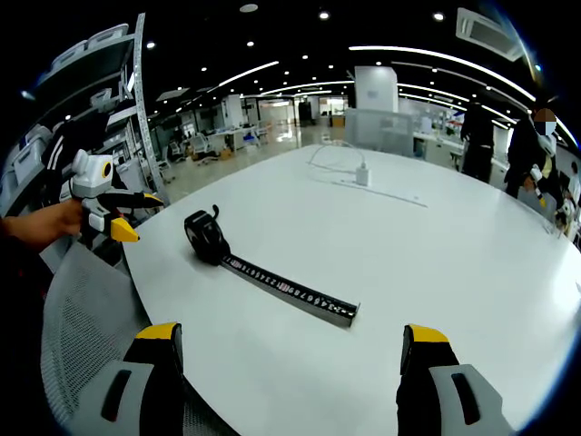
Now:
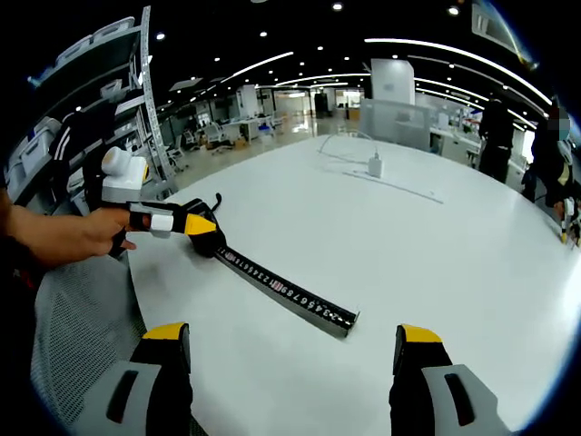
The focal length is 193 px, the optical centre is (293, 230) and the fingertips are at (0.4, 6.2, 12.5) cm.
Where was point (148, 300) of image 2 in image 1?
[154, 305]
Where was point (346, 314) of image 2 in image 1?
[348, 306]
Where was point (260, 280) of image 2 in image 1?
[267, 283]
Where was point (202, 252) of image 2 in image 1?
[209, 261]
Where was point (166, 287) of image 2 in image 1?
[173, 294]
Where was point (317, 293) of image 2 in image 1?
[321, 291]
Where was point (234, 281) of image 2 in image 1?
[240, 285]
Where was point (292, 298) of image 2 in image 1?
[299, 296]
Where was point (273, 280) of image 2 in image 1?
[280, 282]
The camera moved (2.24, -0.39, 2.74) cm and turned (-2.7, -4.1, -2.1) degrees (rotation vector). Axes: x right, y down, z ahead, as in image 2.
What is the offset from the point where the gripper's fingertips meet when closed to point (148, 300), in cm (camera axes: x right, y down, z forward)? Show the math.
Same point in image 1: (154, 305)
Lens distortion: too large to triangulate
Depth ≈ 22.5 cm
Right of the camera ≈ -22.7 cm
Down from the camera ≈ 10.9 cm
Offset = (right, down, depth) − fingertips = (-22.7, 10.9, 22.5) − (0.4, 6.2, 12.5) = (-23.1, 4.7, 10.0) cm
Would closing now pinch that exact spot? no
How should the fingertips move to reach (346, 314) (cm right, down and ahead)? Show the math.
Same point in image 1: (348, 306)
Lens distortion: small
Corrected for the turn = (348, 306) rotated by (2.7, 4.1, 2.1) degrees = (359, 299)
Disparity in y = 299 − 314 = -15 px
Pixels from centre = 299 − 230 = 69 px
Depth = (focal length × move down − pixels from centre × move ahead) / disparity = (193 × (-0.39) − 69 × 2.74) / (-15) = (-75.27 − 189.06) / (-15) = -264.33 / (-15) = 17.6 cm
Right of the camera ≈ 5.3 cm
Down from the camera ≈ 8.4 cm
Offset = (right, down, depth) − fingertips = (5.3, 8.4, 17.6) − (0.4, 6.2, 12.5) = (4.9, 2.2, 5.1) cm
Would closing now pinch that exact spot? no
